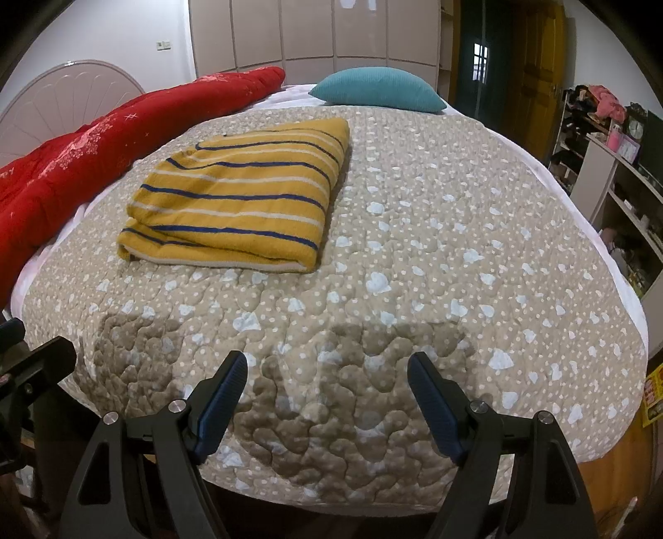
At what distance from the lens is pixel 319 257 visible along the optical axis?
197mm

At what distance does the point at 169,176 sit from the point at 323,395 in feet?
0.789

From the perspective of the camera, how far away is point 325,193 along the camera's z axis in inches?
8.61

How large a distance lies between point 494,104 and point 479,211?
10.881ft

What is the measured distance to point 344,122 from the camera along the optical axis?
1.070 feet

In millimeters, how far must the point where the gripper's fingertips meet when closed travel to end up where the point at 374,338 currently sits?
38

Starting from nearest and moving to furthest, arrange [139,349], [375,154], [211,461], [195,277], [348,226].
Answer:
[211,461] < [139,349] < [195,277] < [348,226] < [375,154]

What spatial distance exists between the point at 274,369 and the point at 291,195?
137mm

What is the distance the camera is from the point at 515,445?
0.053 meters

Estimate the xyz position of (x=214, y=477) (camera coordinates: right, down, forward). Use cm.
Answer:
(-6.3, 10.9, 10.2)

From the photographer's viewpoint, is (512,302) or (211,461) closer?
(211,461)

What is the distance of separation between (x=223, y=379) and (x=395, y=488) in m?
0.106

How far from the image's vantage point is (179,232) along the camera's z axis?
0.193 metres

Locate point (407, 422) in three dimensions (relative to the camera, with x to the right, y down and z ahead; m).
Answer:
(0.045, 0.078, 0.123)

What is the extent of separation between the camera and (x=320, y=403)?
0.432 feet

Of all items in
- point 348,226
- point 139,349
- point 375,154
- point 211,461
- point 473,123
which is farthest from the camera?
point 473,123

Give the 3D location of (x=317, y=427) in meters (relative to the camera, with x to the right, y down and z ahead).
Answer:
(-0.005, 0.078, 0.123)

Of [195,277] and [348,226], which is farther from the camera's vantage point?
[348,226]

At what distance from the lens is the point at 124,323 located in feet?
0.518

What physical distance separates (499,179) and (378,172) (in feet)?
0.665

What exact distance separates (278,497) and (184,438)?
8.1 centimetres

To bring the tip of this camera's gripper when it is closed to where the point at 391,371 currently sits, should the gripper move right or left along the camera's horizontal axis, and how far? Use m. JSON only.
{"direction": "right", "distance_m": 0.037}

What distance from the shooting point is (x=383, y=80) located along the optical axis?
59.0 cm

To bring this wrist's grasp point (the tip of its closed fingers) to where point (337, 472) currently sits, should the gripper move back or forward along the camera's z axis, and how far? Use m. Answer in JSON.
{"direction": "back", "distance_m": 0.021}

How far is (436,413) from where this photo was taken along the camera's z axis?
7.7 cm

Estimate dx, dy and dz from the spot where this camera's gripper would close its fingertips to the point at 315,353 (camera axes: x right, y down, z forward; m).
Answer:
(-0.008, 0.005, 0.020)

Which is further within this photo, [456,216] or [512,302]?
[456,216]
